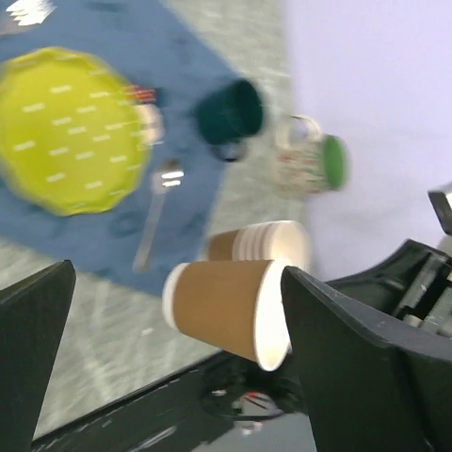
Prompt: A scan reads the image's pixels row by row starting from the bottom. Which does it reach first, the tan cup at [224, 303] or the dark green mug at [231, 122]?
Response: the tan cup

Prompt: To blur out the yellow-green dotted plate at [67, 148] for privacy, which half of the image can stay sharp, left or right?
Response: right

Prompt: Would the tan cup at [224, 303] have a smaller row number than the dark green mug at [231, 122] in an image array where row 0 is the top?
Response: no

